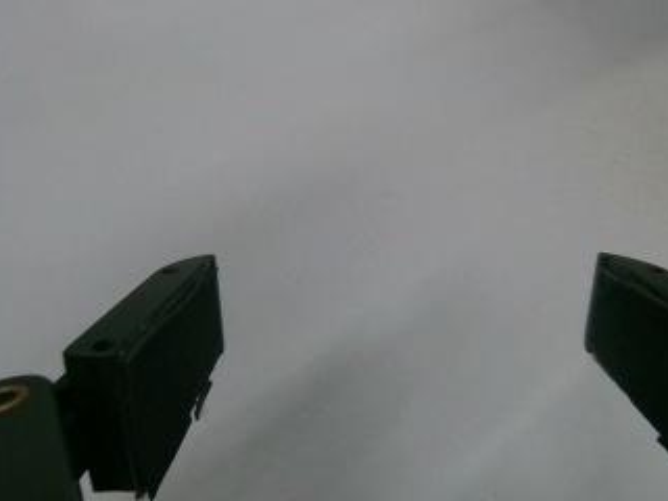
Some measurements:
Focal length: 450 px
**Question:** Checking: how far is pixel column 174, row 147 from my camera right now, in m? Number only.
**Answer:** 0.199

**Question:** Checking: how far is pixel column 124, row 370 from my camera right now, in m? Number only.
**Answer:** 0.064

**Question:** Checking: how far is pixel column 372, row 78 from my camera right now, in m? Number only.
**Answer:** 0.228

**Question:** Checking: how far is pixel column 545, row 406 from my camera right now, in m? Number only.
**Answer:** 0.134

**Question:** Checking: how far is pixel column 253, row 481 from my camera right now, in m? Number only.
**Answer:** 0.124

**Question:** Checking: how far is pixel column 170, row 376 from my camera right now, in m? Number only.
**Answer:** 0.075

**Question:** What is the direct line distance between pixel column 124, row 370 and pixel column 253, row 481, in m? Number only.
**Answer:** 0.076

